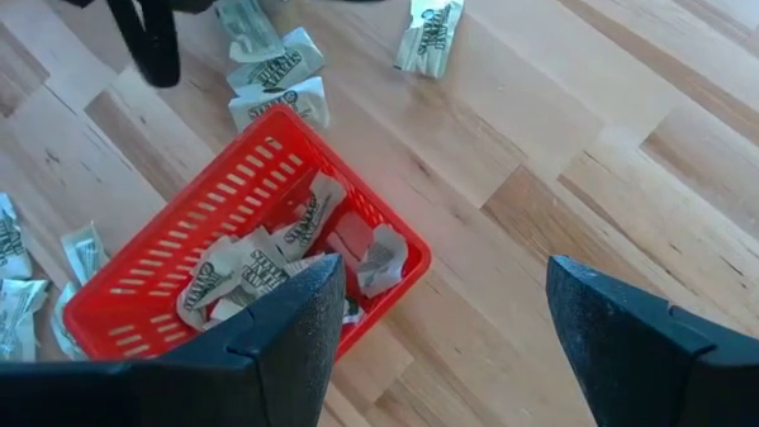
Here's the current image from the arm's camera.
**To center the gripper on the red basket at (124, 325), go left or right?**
Left

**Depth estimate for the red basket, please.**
21.6 cm

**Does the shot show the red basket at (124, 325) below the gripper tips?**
Yes

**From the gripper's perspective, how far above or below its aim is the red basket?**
8.2 cm down

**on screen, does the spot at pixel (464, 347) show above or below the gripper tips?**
Below

